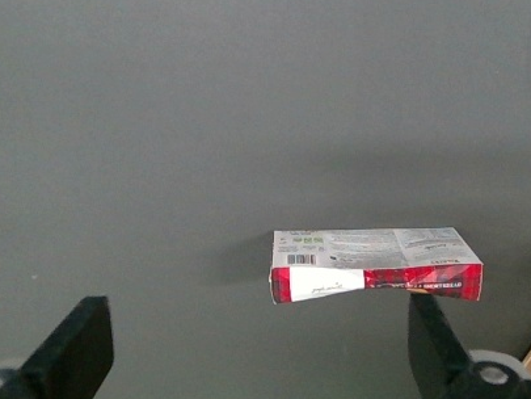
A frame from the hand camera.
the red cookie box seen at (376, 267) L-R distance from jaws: 9.8cm right
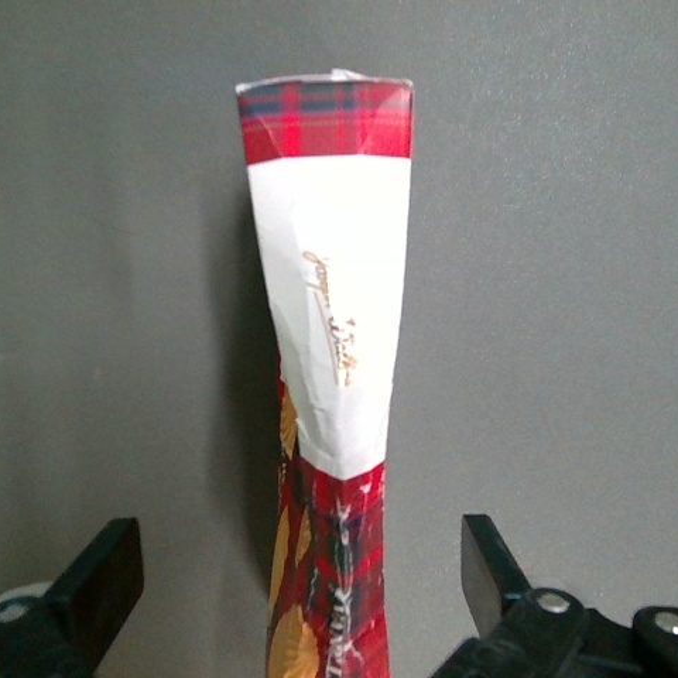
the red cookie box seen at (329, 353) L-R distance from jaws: 1.0cm right
